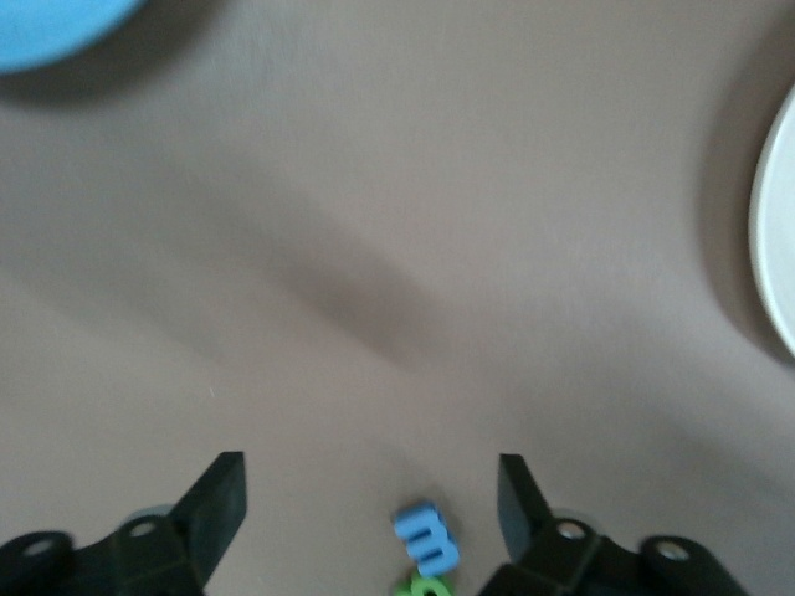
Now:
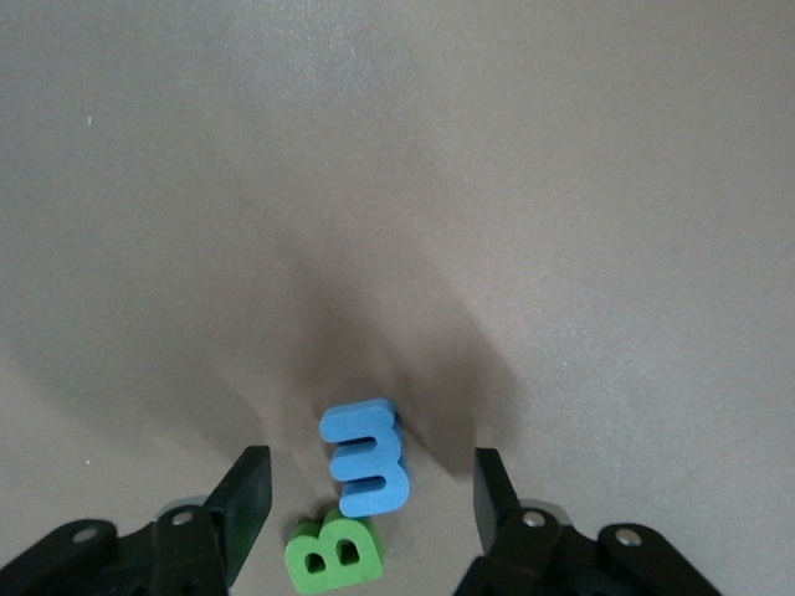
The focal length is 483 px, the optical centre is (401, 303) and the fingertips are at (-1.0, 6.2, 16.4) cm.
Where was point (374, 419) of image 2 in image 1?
[426, 520]
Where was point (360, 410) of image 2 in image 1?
[418, 517]
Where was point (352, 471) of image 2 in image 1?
[420, 550]
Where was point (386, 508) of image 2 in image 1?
[448, 568]
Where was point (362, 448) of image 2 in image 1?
[424, 538]
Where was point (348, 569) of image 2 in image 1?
out of view
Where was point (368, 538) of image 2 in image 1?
[442, 587]
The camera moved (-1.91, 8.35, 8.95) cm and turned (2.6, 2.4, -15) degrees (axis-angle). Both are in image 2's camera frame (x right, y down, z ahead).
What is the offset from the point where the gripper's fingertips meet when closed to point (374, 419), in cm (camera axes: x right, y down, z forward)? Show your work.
Match in image 1: (426, 520)
Lens distortion: small
Corrected for the turn = (426, 520) rotated by (-2.6, -2.4, 15) degrees = (345, 543)
Disparity in y = 543 − 419 = 124 px
Pixels from centre = 543 − 303 = 240 px
Depth = (focal length × move down − pixels from centre × move ahead) ÷ disparity = (483 × 8.35 − 240 × 8.95) ÷ 124 = (4033.05 − 2148) ÷ 124 = 1885.05 ÷ 124 = 15.2 cm
Right of the camera = (x − centre x) × depth ÷ focal length = (374 − 401) × 15.2 ÷ 483 = -0.8 cm
Down from the camera = (y − centre y) × depth ÷ focal length = (419 − 303) × 15.2 ÷ 483 = 3.7 cm
From the fingertips = (right, down, depth) − fingertips = (-0.8, 3.7, 15.2) − (-1.0, 6.2, 16.4) = (0.2, -2.5, -1.2) cm
Between the fingers? no
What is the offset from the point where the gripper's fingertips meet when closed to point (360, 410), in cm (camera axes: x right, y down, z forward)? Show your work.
Match in image 1: (418, 517)
Lens distortion: small
Corrected for the turn = (418, 517) rotated by (-2.6, -2.4, 15) degrees = (338, 538)
Disparity in y = 538 − 410 = 128 px
Pixels from centre = 538 − 303 = 235 px
Depth = (focal length × move down − pixels from centre × move ahead) ÷ disparity = (483 × 8.35 − 235 × 8.95) ÷ 128 = (4033.05 − 2103.25) ÷ 128 = 1929.8 ÷ 128 = 15.1 cm
Right of the camera = (x − centre x) × depth ÷ focal length = (360 − 401) × 15.1 ÷ 483 = -1.3 cm
Down from the camera = (y − centre y) × depth ÷ focal length = (410 − 303) × 15.1 ÷ 483 = 3.3 cm
From the fingertips = (right, down, depth) − fingertips = (-1.3, 3.3, 15.1) − (-1.0, 6.2, 16.4) = (-0.3, -2.9, -1.3) cm
Between the fingers? no
